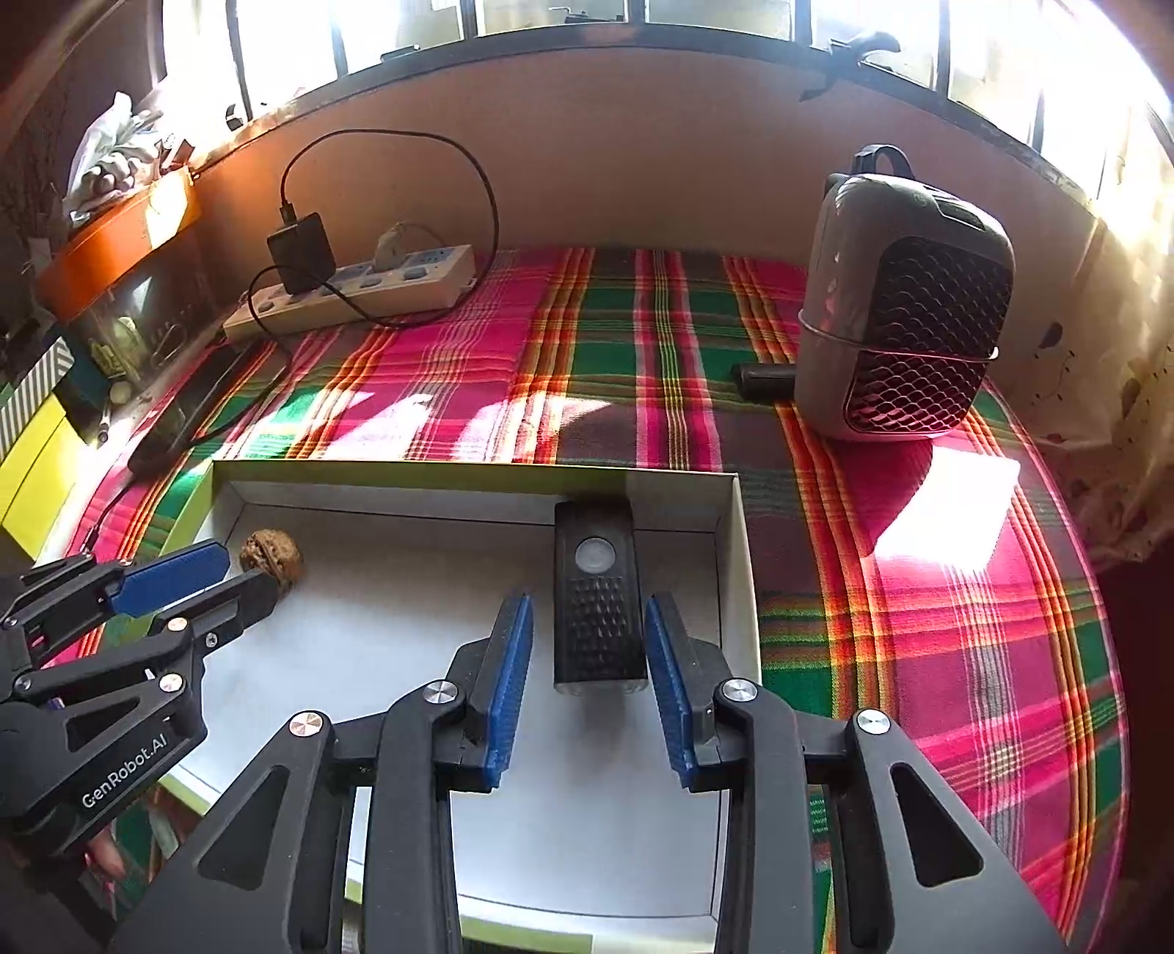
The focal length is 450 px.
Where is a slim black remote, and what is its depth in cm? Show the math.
Location: (596, 588)
Edges: (555, 598), (639, 594)
Apparent size = sqrt((639 - 555)**2 + (598 - 594)**2) = 84 px
Real size ~ 2.6 cm
Distance = focal length * real size / apparent size = 450 * 2.6 / 84 = 13.9 cm
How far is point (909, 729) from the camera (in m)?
0.115
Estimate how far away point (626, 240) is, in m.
0.365
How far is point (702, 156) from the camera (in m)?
0.291
